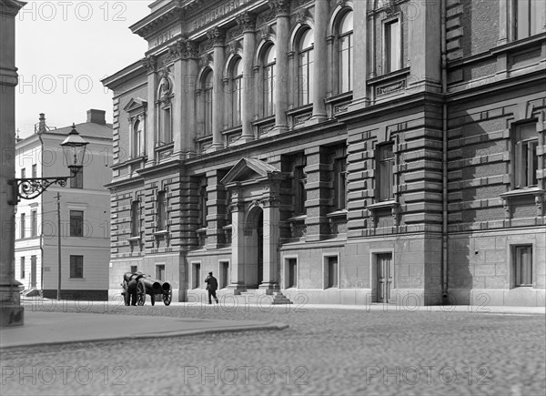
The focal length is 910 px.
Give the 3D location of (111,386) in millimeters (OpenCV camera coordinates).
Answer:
(-1604, 1870, 9078)

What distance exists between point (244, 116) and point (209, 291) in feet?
27.4

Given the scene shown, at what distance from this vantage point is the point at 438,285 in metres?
30.4

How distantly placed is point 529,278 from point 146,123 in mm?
29814

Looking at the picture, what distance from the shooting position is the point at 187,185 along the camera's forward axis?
153 feet

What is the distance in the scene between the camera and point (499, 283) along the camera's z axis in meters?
28.4

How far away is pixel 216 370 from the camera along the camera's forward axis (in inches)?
394

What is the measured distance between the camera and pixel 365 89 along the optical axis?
33.6 metres

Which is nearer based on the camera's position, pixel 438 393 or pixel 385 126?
pixel 438 393

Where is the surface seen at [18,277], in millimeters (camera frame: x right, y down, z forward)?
(-20721, 6450, 74500)

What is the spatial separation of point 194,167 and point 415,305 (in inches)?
739

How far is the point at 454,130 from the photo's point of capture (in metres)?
30.6

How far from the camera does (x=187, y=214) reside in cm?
4644

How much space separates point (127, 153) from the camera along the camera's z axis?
55000 mm

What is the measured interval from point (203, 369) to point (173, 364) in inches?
23.9

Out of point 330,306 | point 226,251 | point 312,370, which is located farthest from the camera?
point 226,251

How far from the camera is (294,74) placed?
1550 inches

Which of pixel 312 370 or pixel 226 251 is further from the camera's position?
pixel 226 251

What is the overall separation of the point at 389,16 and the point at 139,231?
80.1 feet

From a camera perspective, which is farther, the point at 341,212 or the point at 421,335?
the point at 341,212

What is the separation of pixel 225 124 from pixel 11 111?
25896 millimetres

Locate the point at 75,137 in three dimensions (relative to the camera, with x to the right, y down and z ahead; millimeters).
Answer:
(-4217, -1280, 19484)

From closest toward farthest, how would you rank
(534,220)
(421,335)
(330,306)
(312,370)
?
(312,370), (421,335), (534,220), (330,306)
